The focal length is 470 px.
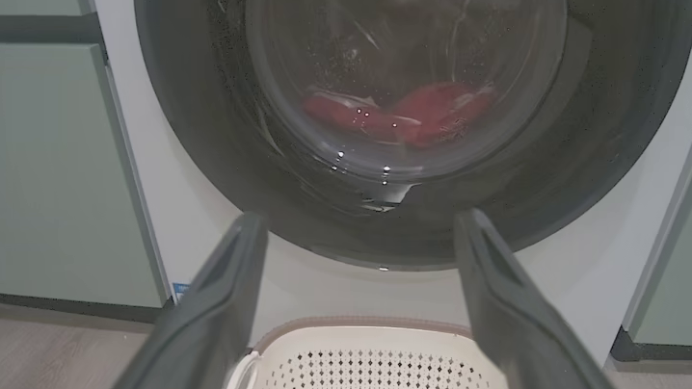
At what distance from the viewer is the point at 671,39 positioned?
38.3 cm

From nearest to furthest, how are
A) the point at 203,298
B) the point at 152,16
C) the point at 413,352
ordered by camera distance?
the point at 203,298 < the point at 152,16 < the point at 413,352

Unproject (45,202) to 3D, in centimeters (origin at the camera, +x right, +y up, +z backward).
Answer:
(-40.3, -1.1, -65.4)

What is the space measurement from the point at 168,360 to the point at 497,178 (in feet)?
1.52

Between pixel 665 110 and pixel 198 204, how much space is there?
51.7cm

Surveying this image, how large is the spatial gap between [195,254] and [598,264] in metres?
0.52

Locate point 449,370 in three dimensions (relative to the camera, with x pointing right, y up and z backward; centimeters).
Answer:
(13.6, -23.0, -60.9)

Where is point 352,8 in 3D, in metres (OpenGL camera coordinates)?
(0.007, 0.194, -0.493)

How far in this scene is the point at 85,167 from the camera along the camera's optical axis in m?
0.61

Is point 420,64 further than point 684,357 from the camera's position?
No

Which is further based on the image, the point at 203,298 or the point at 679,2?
the point at 679,2

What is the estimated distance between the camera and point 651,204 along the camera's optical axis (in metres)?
0.51

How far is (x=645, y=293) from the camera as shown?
1.939ft

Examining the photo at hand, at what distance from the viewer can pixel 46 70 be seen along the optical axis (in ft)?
1.81

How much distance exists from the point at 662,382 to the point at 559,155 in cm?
48.1

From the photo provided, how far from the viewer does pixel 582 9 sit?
0.40m

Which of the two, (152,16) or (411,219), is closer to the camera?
(152,16)

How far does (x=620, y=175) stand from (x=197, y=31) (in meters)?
0.43

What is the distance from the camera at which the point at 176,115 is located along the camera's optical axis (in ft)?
1.63

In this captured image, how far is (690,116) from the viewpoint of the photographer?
45.1cm

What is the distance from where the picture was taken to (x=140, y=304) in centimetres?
74.2

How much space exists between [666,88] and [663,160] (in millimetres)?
112

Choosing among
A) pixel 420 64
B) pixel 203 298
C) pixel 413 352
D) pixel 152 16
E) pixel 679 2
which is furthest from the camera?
pixel 413 352
